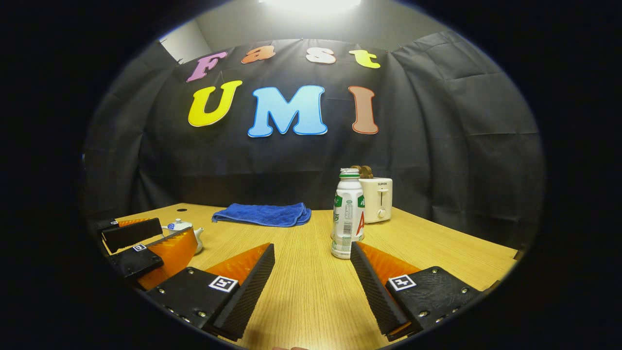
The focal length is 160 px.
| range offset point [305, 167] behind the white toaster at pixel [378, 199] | 20 centimetres |
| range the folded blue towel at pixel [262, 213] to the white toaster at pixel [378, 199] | 38 centimetres |
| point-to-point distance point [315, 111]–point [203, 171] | 62 centimetres |
